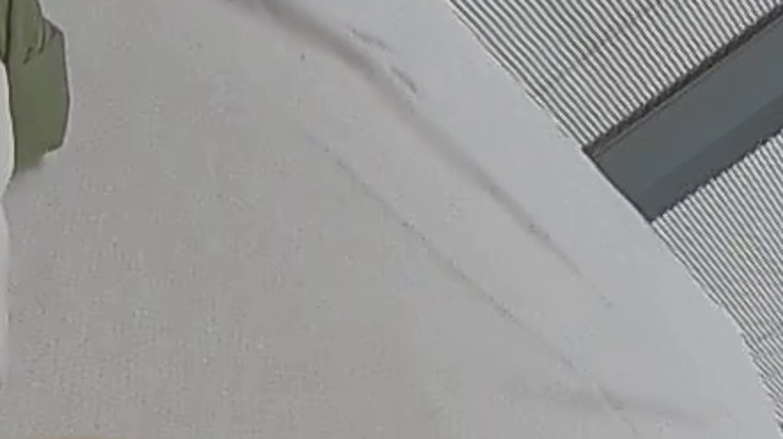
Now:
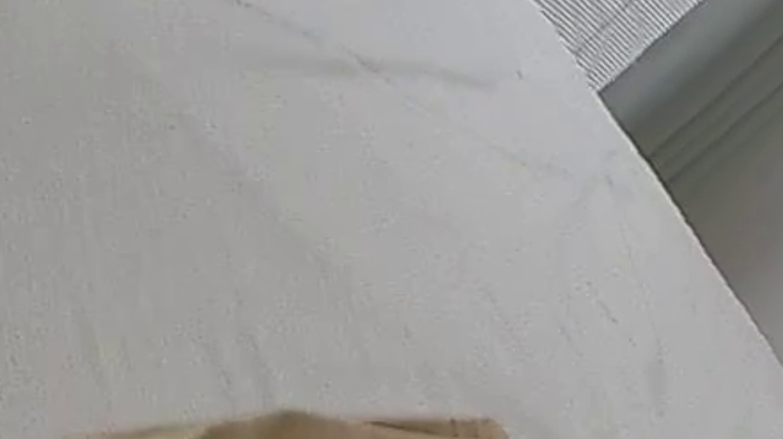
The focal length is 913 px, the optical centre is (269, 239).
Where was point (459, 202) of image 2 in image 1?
out of view
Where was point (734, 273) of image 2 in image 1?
out of view
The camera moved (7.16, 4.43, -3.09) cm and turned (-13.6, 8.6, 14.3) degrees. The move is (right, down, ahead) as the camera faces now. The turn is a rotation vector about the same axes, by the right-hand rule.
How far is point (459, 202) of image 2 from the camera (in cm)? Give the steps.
Match in image 1: out of view, so can't triangulate
Depth by eye ~ 62.8 cm
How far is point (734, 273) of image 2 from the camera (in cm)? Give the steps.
Match in image 1: out of view, so can't triangulate
Depth by eye ~ 190.0 cm
